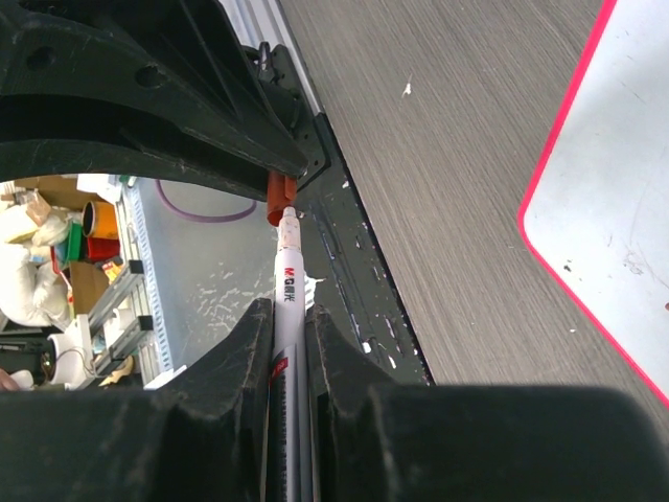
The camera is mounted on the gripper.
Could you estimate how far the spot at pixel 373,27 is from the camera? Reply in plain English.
Relative to the camera, the spot at pixel 373,27 sits at a depth of 19.5 inches.
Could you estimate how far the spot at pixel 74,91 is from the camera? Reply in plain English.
Relative to the camera, the spot at pixel 74,91 sits at a depth of 4.8 inches.
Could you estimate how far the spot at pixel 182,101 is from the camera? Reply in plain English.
Relative to the camera, the spot at pixel 182,101 sits at a depth of 5.8 inches.
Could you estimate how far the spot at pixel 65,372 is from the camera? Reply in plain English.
Relative to the camera, the spot at pixel 65,372 sits at a depth of 36.4 inches.
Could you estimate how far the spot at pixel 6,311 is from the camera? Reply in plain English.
Relative to the camera, the spot at pixel 6,311 sits at a depth of 104.6 inches.
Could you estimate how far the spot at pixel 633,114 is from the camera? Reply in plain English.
Relative to the camera, the spot at pixel 633,114 sits at a depth of 8.8 inches.
